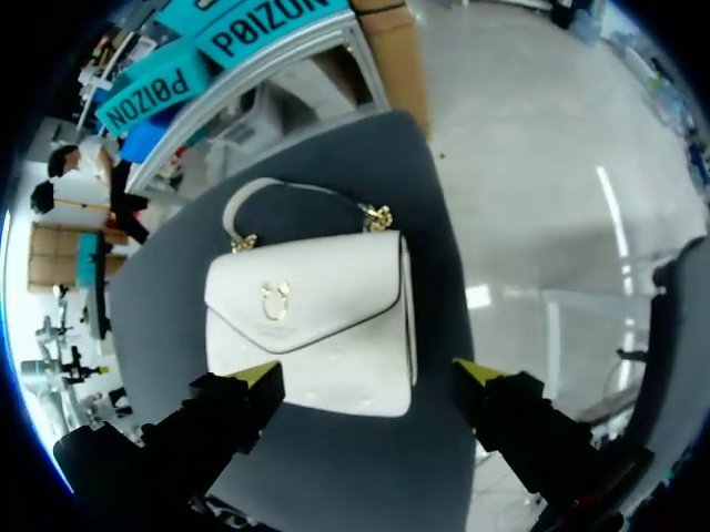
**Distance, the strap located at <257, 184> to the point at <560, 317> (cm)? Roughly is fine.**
around 107 cm

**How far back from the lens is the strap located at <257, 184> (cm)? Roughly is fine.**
around 25 cm

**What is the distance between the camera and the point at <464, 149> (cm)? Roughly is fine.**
around 86 cm

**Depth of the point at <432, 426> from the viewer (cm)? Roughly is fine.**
around 19 cm

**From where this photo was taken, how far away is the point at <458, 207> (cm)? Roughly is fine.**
around 87 cm

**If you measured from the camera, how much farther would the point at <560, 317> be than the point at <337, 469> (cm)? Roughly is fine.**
around 50 cm

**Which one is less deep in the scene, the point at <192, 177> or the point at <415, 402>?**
the point at <415, 402>

